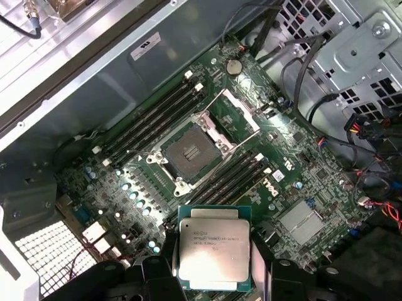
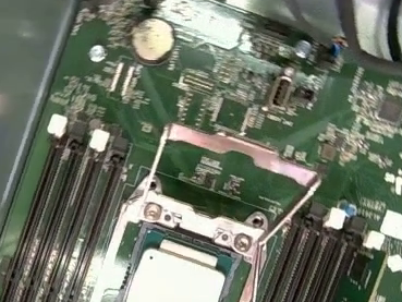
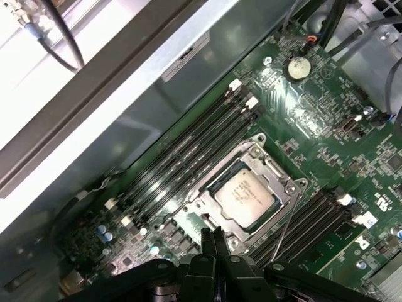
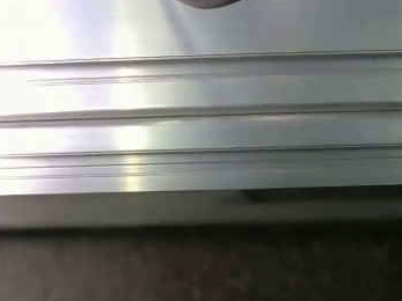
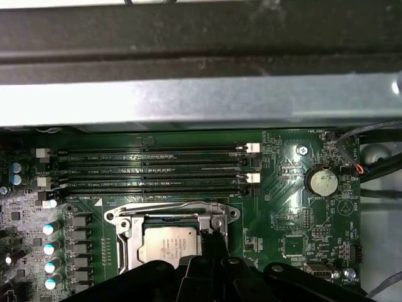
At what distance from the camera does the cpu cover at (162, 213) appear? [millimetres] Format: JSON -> {"value_mm": 188}
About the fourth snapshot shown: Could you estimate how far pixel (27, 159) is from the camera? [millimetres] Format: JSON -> {"value_mm": 215}
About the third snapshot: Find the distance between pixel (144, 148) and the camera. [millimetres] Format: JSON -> {"value_mm": 220}
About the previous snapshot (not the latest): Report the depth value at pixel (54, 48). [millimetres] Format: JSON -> {"value_mm": 212}
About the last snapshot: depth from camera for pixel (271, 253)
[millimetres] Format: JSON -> {"value_mm": 191}
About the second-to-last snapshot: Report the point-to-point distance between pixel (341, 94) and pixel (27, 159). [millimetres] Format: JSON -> {"value_mm": 143}
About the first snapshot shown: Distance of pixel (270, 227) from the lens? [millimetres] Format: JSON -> {"value_mm": 271}
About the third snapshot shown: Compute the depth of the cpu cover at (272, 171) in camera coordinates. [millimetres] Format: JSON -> {"value_mm": 220}
